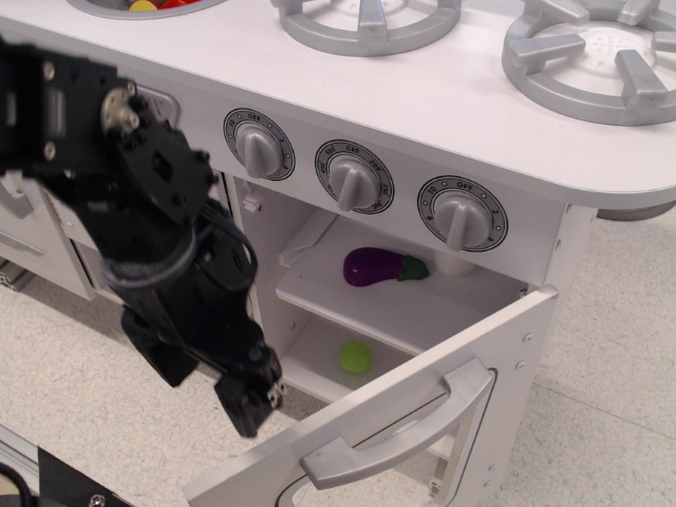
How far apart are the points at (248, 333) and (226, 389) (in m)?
0.026
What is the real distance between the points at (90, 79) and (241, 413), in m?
0.159
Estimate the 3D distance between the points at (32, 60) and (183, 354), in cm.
19.5
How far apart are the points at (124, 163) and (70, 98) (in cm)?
2.7
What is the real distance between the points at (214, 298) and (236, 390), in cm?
4.1
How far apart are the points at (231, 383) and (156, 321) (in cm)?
4.3
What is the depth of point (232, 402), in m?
0.281
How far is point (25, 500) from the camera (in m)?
0.256
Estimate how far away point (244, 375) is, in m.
0.276
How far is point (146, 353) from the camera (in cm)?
32.2
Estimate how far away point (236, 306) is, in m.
0.289
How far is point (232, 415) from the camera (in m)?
0.299
